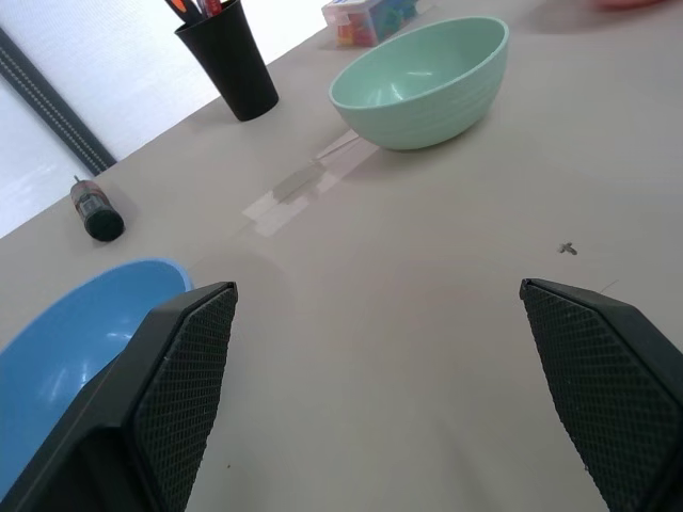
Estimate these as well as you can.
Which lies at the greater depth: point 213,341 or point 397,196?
Point 397,196.
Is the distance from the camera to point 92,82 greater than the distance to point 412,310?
Yes.
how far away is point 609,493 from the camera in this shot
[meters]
Approximately 0.070 m.
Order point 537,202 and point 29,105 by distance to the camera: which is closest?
Point 537,202.
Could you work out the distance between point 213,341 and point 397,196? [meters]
Approximately 0.216 m.
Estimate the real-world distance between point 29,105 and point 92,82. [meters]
Approximately 0.105 m.
